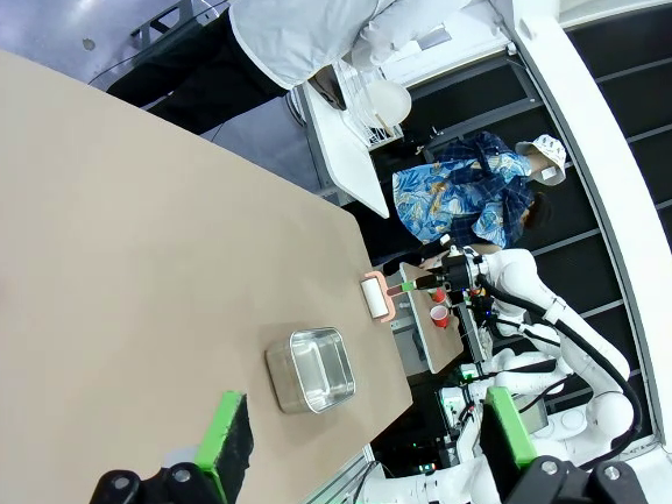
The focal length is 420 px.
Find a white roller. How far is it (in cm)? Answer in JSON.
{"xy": [370, 288], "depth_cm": 110.5}
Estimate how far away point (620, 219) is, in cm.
360.8
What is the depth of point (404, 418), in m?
2.073
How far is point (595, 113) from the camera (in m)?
3.683
